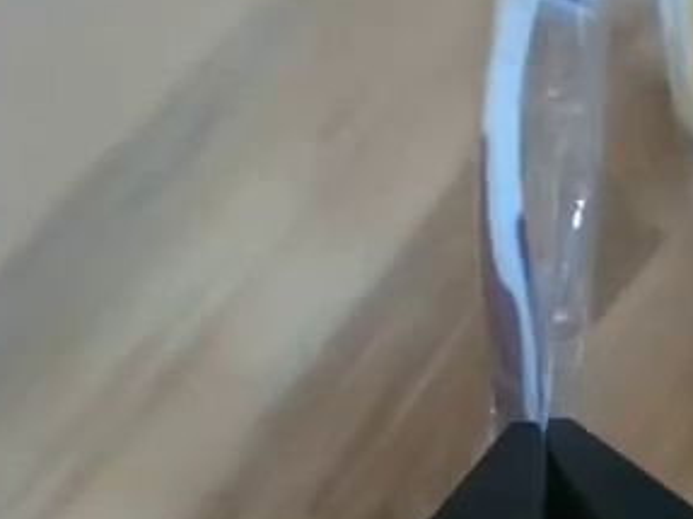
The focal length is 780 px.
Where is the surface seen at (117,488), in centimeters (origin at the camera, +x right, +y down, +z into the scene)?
(-3.8, 3.9, 13.8)

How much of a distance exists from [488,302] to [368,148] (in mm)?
36

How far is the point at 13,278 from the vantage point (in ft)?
0.48

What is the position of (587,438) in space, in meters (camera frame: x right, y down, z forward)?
(0.030, 0.022, 0.093)

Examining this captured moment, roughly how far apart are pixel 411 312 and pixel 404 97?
4.0 cm

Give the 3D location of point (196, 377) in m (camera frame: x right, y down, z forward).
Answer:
(-0.025, 0.021, 0.141)

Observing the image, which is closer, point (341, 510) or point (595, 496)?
point (595, 496)

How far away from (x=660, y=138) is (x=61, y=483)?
0.404 feet

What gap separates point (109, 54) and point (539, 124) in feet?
0.26

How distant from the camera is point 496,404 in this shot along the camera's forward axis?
0.14 meters

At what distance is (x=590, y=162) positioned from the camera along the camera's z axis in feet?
0.47

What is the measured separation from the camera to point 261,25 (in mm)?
153

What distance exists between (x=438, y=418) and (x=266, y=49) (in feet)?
0.25

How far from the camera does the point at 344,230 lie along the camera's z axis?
0.472 ft

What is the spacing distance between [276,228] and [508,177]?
0.04 meters

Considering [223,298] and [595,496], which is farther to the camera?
[223,298]

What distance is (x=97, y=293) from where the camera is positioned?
0.14 meters

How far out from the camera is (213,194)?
0.15m

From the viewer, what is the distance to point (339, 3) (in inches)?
6.00

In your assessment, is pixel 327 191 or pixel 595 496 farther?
pixel 327 191

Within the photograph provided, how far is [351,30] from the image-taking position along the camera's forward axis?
0.496ft
